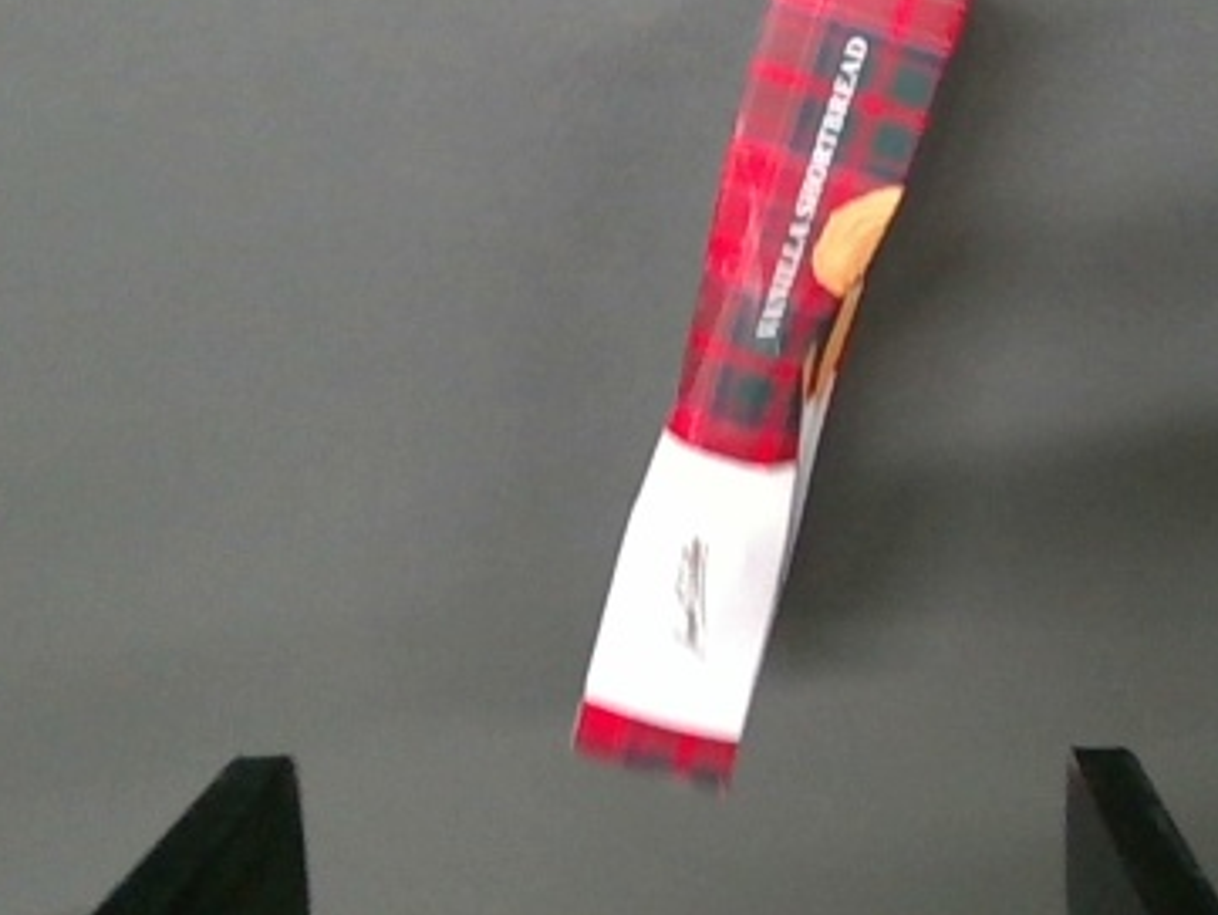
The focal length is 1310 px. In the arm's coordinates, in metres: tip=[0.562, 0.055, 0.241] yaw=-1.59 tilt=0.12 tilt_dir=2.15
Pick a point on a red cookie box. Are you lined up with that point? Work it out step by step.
Red cookie box: at (787, 325)
Where the gripper would land: (774, 426)
Offset right in the picture ≈ 0.004 m
Offset up in the picture ≈ 0.025 m
Picture right, in the arm's axes = (cos(yaw), sin(yaw)) = (cos(-1.59), sin(-1.59)) = (-0.019, -1.000)
Picture up, in the arm's axes = (-sin(yaw), cos(yaw)) = (1.000, -0.019)
Move = offset right × picture right + offset up × picture up = 0.004 × (-0.019, -1.000) + 0.025 × (1.000, -0.019) = (0.025, -0.004) m
Target = tip + move = (0.562, 0.055) + (0.025, -0.004) = (0.587, 0.051) m
Length of the move = √(0.025² + (-0.004)²) = 0.025 m
Lined up (within 0.02 m)? 0.025 ≥ 0.02, so no
